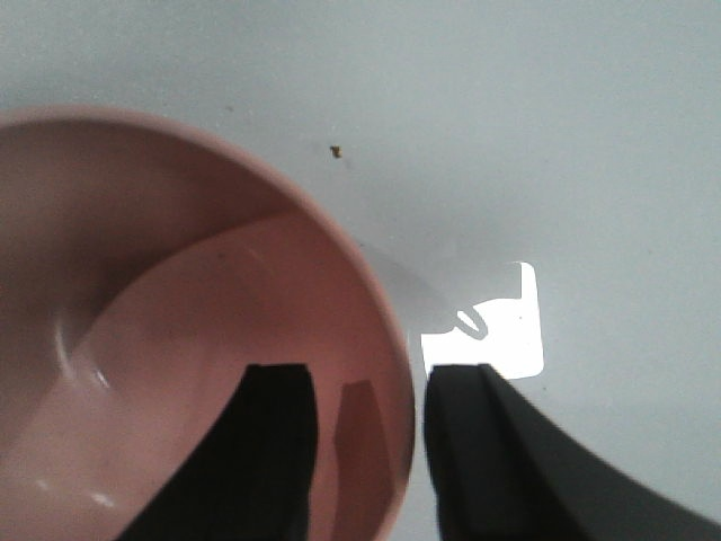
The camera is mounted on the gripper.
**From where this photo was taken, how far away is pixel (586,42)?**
Approximately 17.0 centimetres.

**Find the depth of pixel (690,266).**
Approximately 18.1 centimetres.

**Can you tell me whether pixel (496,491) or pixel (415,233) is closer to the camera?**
Pixel (496,491).

